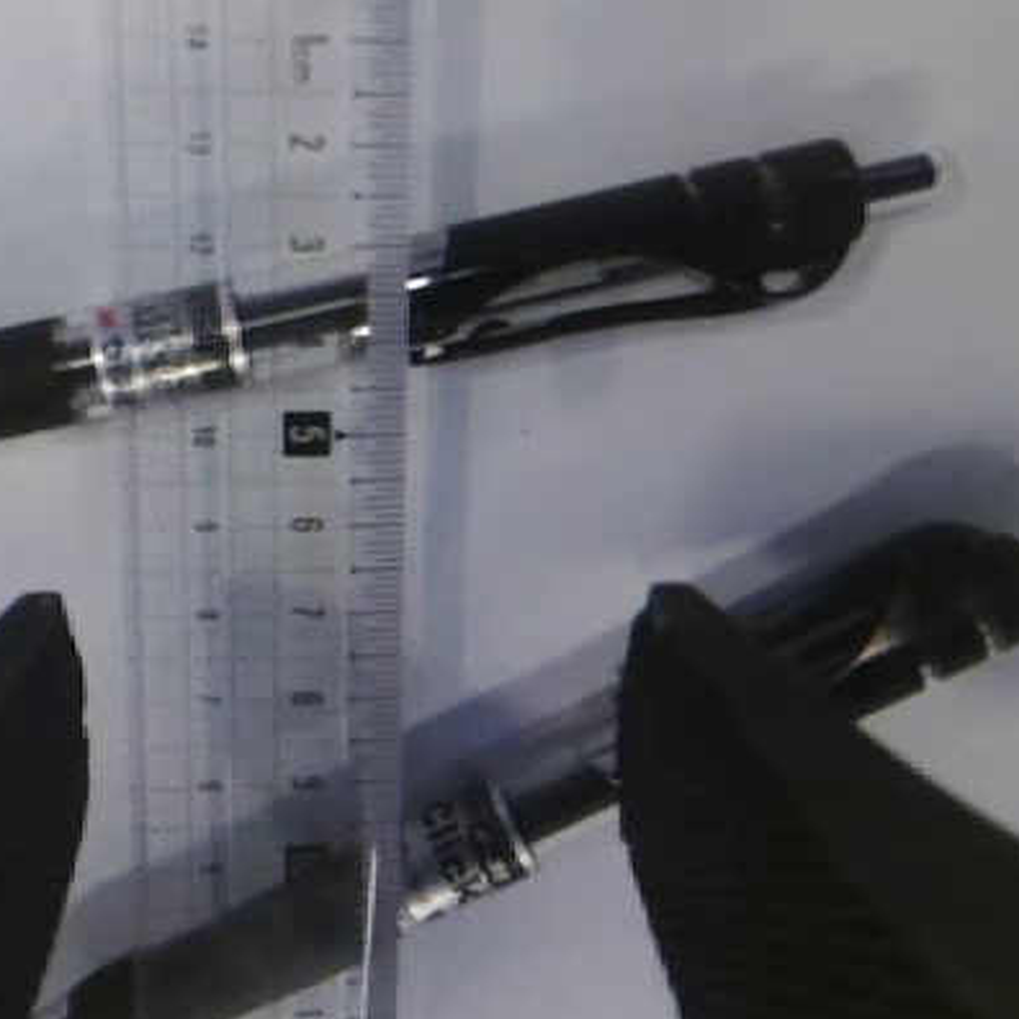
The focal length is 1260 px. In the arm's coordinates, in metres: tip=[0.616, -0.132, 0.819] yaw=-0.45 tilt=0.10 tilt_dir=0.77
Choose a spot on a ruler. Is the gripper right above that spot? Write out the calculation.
Ruler: pixel (271, 106)
Where the gripper would land: (340, 552)
Gap right in the image ≈ -0.007 m
Gap up in the image ≈ 0.045 m
Image right, in the arm's axes = (cos(yaw), sin(yaw)) = (cos(-0.45), sin(-0.45)) = (0.900, -0.435)
Image up, in the arm's axes = (-sin(yaw), cos(yaw)) = (0.435, 0.900)
Move = gap right × image right + gap up × image up = -0.007 × (0.900, -0.435) + 0.045 × (0.435, 0.900) = (0.013, 0.044) m
Goal = tip + move = (0.616, -0.132) + (0.013, 0.044) = (0.629, -0.088) m
Distance to move = √(0.013² + 0.044²) = 0.046 m
Lined up (within 0.02 m)? 0.046 ≥ 0.02, so no
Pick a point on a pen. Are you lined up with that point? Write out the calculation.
Pen: pixel (747, 235)
Where the gripper would land: (340, 552)
Gap right in the image ≈ 0.043 m
Gap up in the image ≈ 0.033 m
Image right, in the arm's axes = (cos(yaw), sin(yaw)) = (cos(-0.45), sin(-0.45)) = (0.900, -0.435)
Image up, in the arm's axes = (-sin(yaw), cos(yaw)) = (0.435, 0.900)
Move = gap right × image right + gap up × image up = 0.043 × (0.900, -0.435) + 0.033 × (0.435, 0.900) = (0.053, 0.011) m
Goal = tip + move = (0.616, -0.132) + (0.053, 0.011) = (0.669, -0.121) m
Distance to move = √(0.053² + 0.011²) = 0.054 m
Lined up (within 0.02 m)? 0.054 ≥ 0.02, so no
